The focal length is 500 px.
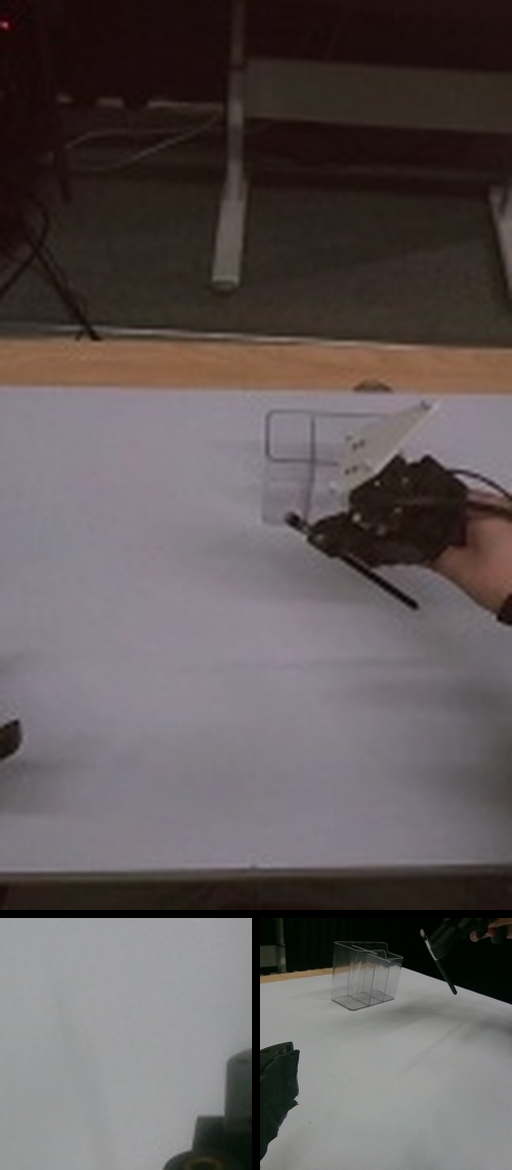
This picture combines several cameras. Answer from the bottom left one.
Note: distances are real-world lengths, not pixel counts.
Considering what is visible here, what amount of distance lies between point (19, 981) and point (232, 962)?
0.340 feet

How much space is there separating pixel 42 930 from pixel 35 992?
0.034 meters

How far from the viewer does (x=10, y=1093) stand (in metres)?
0.237

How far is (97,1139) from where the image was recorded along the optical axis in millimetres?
225

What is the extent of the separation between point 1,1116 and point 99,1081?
0.044 metres

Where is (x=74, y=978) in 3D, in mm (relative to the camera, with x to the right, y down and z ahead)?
(-23, -31, 254)

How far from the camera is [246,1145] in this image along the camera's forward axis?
75mm

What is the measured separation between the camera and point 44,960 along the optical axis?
259 millimetres

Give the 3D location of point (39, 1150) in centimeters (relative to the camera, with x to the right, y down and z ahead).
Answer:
(-3.6, 4.6, 22.6)

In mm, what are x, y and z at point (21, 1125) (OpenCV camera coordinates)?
(-44, 36, 231)

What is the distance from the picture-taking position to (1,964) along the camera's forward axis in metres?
0.260

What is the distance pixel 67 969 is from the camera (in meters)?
0.256

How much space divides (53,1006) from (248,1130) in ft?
0.606

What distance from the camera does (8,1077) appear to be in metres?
0.240

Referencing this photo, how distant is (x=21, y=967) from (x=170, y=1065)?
8.7 centimetres

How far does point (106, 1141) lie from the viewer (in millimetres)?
225

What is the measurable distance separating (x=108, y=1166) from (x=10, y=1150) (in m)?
0.042

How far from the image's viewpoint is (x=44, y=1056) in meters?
0.241
